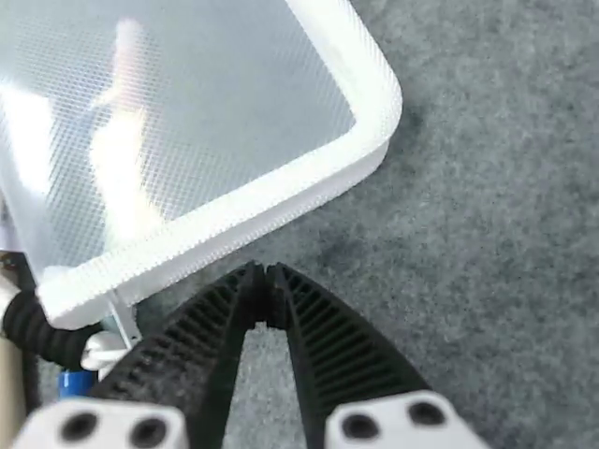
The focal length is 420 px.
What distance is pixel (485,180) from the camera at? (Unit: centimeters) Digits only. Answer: 13.9
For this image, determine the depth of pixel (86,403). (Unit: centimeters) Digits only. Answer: 7.6
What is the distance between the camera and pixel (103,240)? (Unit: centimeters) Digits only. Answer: 15.8
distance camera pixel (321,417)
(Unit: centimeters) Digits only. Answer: 7.9
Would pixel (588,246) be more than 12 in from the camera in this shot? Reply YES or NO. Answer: NO.
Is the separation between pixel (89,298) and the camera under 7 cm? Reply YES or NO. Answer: NO.
